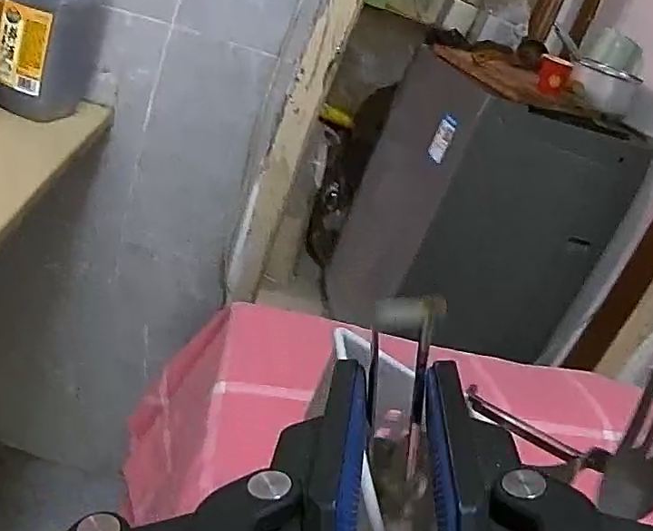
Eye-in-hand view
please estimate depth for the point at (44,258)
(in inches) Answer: 29.0 in
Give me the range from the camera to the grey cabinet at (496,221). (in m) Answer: 1.154 m
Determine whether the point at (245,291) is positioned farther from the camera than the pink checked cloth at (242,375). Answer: yep
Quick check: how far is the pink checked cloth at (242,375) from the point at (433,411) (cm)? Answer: 27.9 cm
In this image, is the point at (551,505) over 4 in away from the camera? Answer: nope
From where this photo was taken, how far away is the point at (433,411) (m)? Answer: 0.099 m
